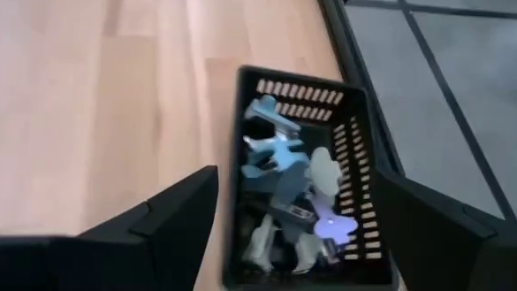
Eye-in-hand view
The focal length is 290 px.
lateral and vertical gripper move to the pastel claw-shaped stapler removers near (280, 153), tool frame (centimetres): left 0.3 and down 3.3
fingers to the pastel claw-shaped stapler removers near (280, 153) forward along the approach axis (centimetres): 9.6
